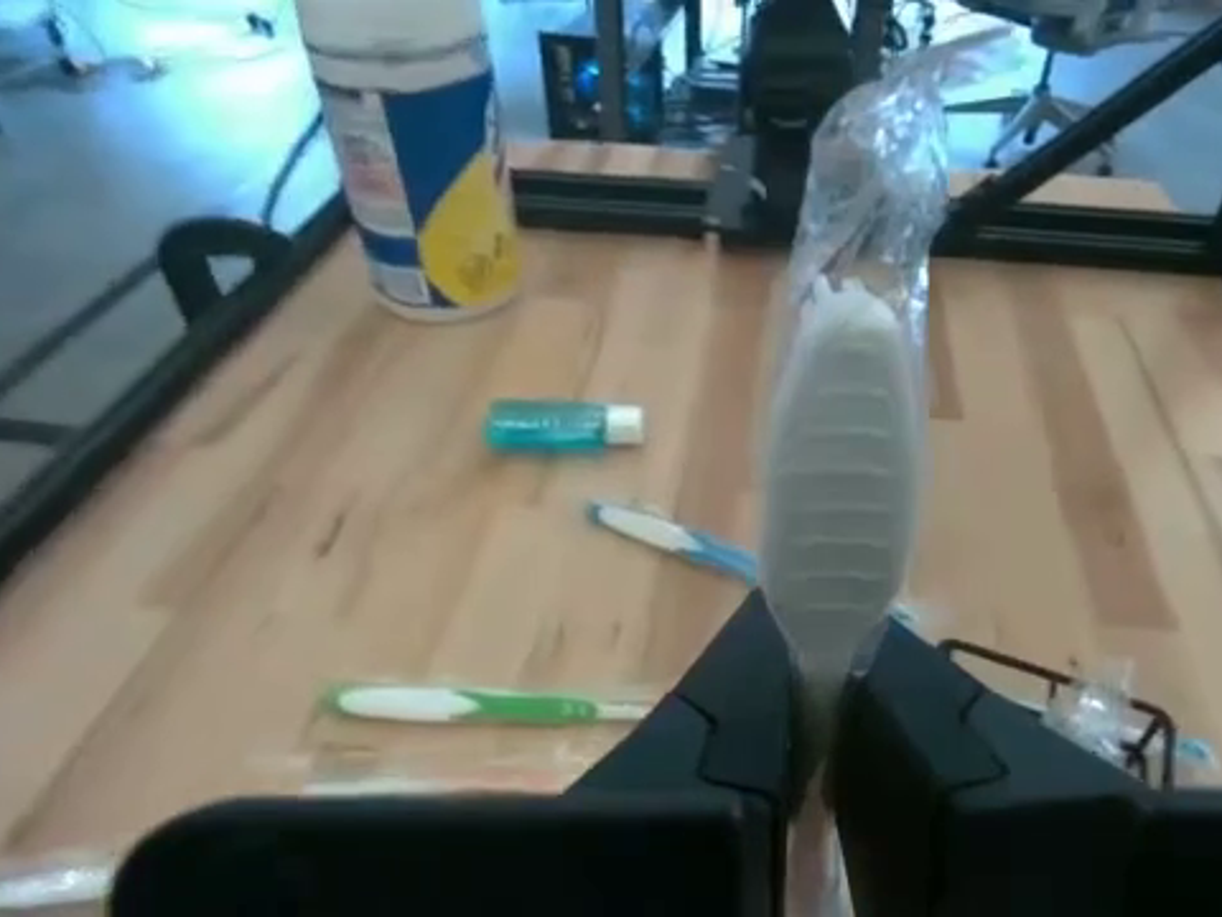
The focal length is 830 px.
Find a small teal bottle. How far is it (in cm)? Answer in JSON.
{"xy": [530, 424], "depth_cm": 47.9}
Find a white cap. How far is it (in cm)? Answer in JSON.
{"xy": [627, 424], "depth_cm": 48.1}
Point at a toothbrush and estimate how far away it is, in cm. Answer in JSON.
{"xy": [372, 701], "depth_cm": 35.3}
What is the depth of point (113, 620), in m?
0.389
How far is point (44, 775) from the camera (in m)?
0.331
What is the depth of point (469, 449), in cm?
48.6
